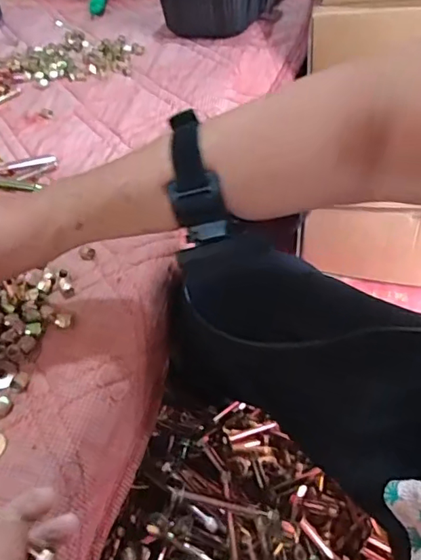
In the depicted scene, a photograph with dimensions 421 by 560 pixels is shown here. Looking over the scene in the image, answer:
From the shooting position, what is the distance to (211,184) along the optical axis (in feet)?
1.111

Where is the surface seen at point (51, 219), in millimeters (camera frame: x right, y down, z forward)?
(-111, -42, 347)

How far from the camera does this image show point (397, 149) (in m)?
0.312

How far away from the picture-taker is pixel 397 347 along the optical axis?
42.6 centimetres

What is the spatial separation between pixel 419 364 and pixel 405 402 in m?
0.034

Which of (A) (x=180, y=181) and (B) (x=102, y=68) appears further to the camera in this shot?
(B) (x=102, y=68)

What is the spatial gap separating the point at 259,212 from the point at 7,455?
25.2 centimetres

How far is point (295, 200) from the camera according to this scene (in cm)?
34.8

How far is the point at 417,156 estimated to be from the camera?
30.7 cm

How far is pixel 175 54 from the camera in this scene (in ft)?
2.474

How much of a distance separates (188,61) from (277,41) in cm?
15.3

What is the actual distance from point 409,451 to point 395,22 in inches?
22.87

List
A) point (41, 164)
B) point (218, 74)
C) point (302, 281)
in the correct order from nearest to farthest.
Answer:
point (302, 281) → point (41, 164) → point (218, 74)

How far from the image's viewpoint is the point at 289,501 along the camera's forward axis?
576mm

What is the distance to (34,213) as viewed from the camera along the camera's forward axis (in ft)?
1.137

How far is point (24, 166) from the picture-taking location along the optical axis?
58.1cm

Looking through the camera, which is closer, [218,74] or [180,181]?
[180,181]

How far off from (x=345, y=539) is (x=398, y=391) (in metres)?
0.342

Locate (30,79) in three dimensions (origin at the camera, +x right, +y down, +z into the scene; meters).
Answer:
(-0.265, -0.293, 0.741)

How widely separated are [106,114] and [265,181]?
400mm

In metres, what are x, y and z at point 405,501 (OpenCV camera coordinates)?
(0.129, 0.148, 0.340)

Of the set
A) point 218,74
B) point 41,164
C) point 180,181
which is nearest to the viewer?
point 180,181

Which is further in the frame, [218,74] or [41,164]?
[218,74]
